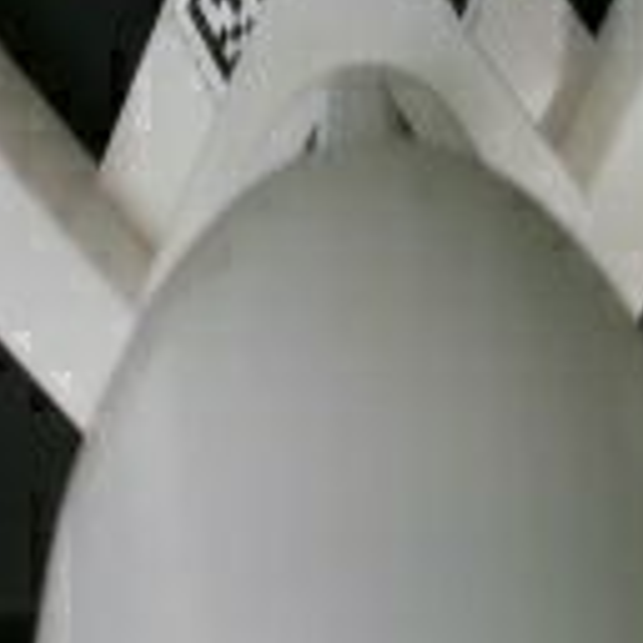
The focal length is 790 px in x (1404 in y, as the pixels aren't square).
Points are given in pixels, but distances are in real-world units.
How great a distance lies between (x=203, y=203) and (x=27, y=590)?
0.118 m

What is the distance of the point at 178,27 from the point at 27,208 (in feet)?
0.130

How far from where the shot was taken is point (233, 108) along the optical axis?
129 millimetres

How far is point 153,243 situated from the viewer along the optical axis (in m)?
0.188

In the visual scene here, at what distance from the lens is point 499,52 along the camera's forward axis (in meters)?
0.172

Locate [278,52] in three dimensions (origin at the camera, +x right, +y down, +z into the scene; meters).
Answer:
(-0.007, -0.024, 0.127)

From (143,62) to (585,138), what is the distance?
0.101 m

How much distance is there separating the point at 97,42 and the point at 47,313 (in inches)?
1.60

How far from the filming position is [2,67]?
18.3 centimetres

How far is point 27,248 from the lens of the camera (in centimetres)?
16.7

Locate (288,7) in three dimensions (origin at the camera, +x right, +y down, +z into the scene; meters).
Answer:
(-0.005, -0.028, 0.126)

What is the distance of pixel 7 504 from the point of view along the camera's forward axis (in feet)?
0.698

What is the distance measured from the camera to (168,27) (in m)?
0.179

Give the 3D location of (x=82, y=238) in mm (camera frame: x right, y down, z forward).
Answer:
(-51, -10, 170)

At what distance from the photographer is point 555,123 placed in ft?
0.591

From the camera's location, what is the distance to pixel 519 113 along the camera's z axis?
0.131m
